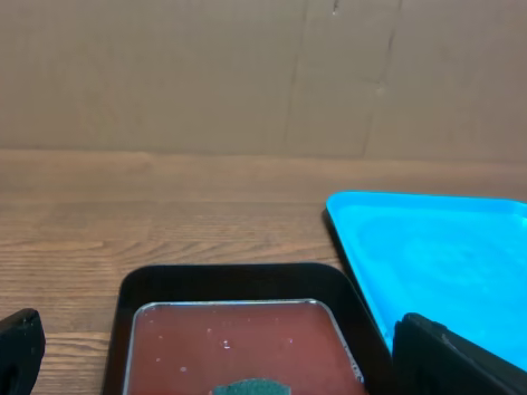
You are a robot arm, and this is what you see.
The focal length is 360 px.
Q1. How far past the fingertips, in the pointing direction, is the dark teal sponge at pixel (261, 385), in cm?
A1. 8.2

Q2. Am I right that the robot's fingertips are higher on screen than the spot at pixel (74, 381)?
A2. yes

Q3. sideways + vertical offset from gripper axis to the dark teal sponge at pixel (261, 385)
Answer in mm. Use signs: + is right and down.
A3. [26, 131]

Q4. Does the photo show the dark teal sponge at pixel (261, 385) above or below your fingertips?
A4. below

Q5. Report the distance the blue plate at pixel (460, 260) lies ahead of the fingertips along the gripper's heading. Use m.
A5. 0.258

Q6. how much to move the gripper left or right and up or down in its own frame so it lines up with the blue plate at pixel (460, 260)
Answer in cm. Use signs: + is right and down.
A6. [26.4, 16.0]

